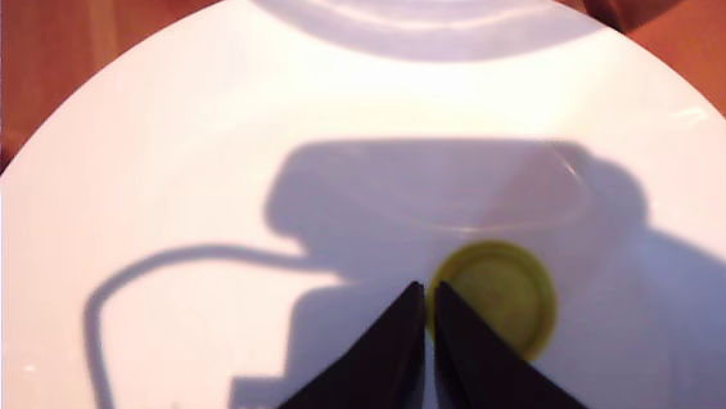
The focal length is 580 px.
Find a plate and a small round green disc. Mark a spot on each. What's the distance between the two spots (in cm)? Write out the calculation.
Plate: pixel (193, 188), depth ≈ 15.6 cm
Small round green disc: pixel (495, 297), depth ≈ 14.3 cm
Offset across the image ≈ 8.3 cm
Depth offset = 15.6 - 14.3 = 1.3 cm
Distance = sqrt(offset across the image^2 + depth offset^2) = sqrt(8.3^2 + 1.3^2) = 8.4 cm
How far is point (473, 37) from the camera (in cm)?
15.9
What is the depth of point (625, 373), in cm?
13.5
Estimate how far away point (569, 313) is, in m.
0.141
